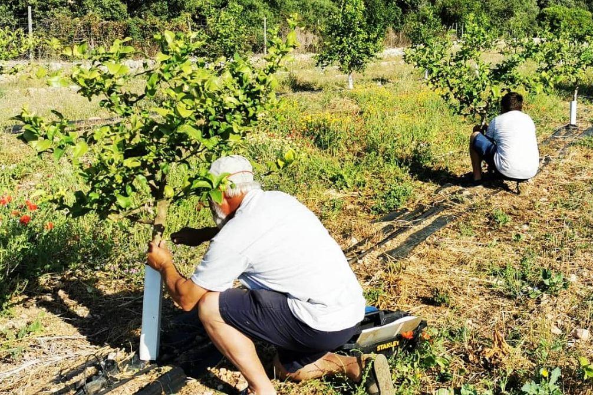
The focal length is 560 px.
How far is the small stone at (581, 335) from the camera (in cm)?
342.2
